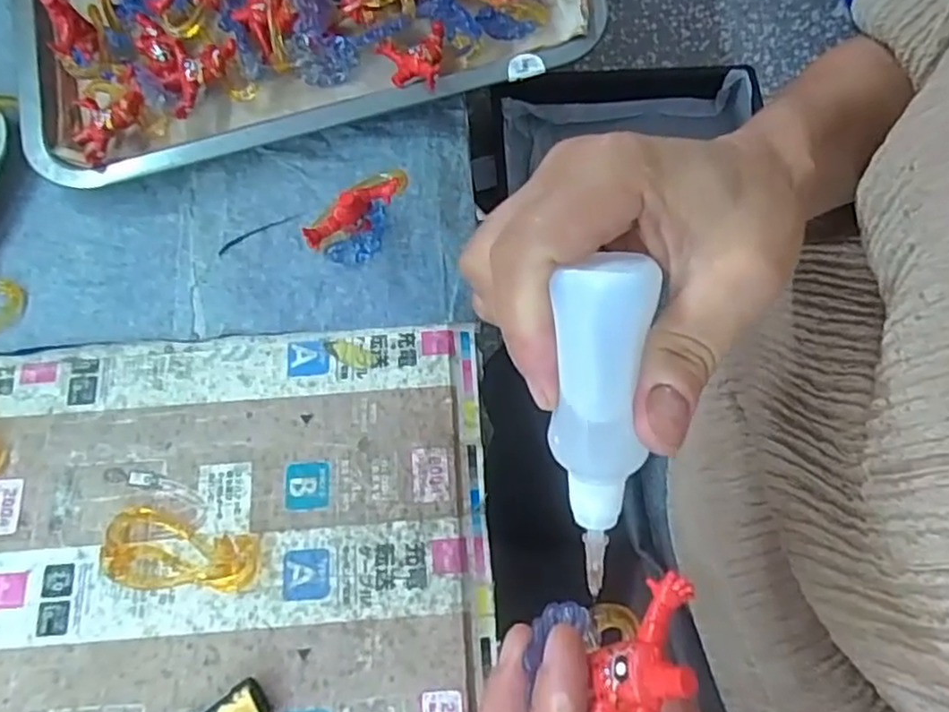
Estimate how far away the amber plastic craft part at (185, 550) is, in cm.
29.1
